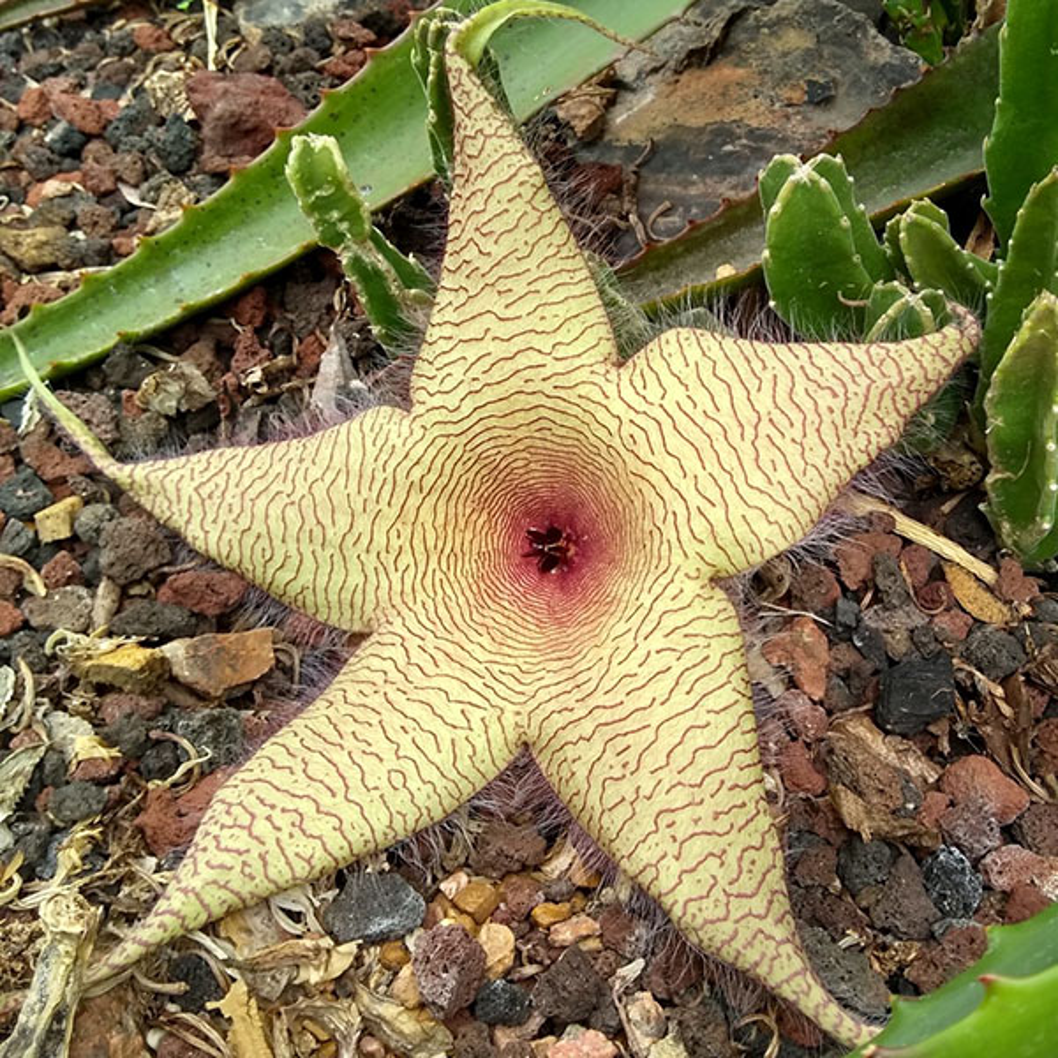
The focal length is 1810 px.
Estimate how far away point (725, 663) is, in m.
0.45
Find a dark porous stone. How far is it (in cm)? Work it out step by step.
Location: (374, 908)
Endpoints: (323, 917), (425, 901)
Size in the image = √((425 − 323)² + (917 − 901)²) = 103 px
Actual size ≈ 2.8 cm
Distance from the camera = focal length × actual size / size in the image = 1810 × 2.8 / 103 = 49.2 cm
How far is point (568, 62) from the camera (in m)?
0.57
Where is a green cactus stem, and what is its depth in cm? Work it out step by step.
Location: (357, 238)
Endpoints: (295, 138), (411, 328)
Size in the image = √((411 − 295)² + (328 − 138)²) = 223 px
Actual size ≈ 6.4 cm
Distance from the camera = focal length × actual size / size in the image = 1810 × 6.4 / 223 = 51.9 cm
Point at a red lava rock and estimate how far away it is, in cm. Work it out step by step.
Location: (238, 115)
Endpoints: (203, 126), (295, 99)
Size in the image = √((295 − 203)² + (126 − 99)²) = 96 px
Actual size ≈ 3.4 cm
Distance from the camera = focal length × actual size / size in the image = 1810 × 3.4 / 96 = 64.1 cm
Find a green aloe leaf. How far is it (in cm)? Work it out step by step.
Location: (870, 156)
Endpoints: (637, 300), (997, 85)
Size in the image = √((997 − 637)² + (300 − 85)²) = 419 px
Actual size ≈ 12.7 cm
Distance from the camera = focal length × actual size / size in the image = 1810 × 12.7 / 419 = 54.9 cm
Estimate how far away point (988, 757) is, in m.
0.50
